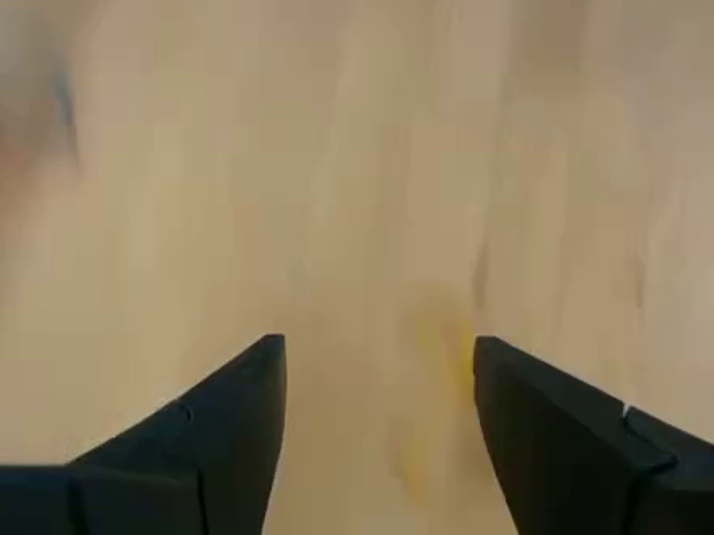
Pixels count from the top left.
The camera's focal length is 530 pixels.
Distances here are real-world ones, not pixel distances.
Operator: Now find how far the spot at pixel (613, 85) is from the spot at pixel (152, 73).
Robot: 0.279 m
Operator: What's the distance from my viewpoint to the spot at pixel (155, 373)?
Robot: 0.262 m
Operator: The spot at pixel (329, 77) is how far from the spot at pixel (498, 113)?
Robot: 0.103 m
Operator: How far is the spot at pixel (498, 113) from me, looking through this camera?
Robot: 0.321 m
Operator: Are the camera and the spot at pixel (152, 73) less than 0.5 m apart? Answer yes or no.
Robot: yes
